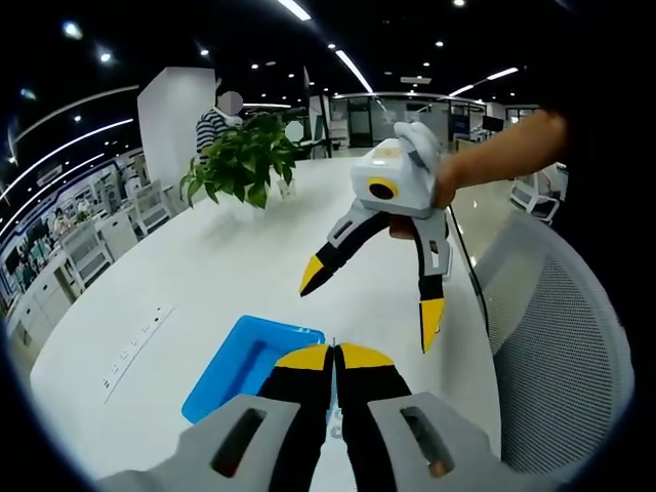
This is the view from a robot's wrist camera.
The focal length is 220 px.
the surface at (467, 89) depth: 3850 mm.
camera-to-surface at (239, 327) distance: 253 mm.
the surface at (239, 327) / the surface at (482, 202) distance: 3534 mm.
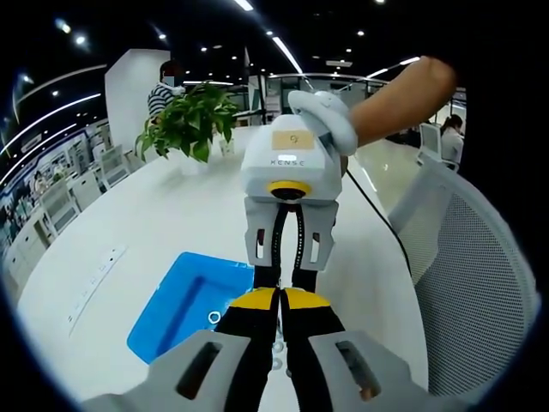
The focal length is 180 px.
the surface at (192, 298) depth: 219 mm.
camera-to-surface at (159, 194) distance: 521 mm.
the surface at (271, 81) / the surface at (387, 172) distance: 4973 mm.
